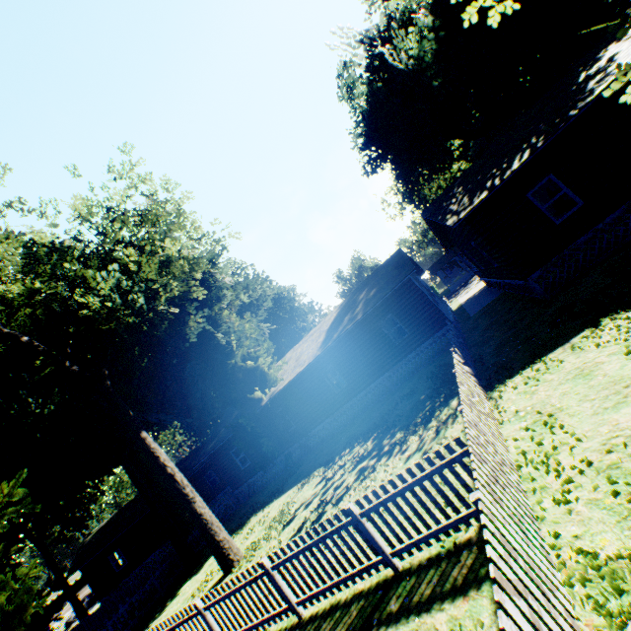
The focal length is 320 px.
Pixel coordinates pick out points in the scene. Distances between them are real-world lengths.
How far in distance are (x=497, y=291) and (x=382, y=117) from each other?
19254 mm

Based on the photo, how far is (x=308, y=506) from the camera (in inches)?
474

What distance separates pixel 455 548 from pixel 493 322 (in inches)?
492

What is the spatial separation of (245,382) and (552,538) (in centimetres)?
2002

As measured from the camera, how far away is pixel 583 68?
43.7 ft

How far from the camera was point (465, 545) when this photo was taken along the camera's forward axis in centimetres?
481

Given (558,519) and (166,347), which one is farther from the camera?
(166,347)

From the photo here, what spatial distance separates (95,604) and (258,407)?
46.2m

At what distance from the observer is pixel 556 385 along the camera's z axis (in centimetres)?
672

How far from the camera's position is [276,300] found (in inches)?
1444

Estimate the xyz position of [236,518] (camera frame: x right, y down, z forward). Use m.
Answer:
(-5.24, 13.38, 20.83)

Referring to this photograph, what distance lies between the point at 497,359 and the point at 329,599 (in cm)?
843

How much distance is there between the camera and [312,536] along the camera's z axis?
239 inches

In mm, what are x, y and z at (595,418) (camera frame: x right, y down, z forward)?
(4539, 1667, 5105)

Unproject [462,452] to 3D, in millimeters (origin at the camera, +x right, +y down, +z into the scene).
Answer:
(2265, 2098, 4848)

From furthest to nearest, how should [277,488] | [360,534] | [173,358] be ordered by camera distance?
[173,358] → [277,488] → [360,534]

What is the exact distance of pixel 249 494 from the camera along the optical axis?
24.8m

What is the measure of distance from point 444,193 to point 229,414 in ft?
77.0

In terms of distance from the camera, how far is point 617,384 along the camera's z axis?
5418 millimetres

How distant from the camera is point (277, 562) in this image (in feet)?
21.0

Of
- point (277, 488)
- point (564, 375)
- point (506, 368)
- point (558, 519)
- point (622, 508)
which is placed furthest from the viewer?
point (277, 488)

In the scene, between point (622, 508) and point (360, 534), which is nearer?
point (622, 508)
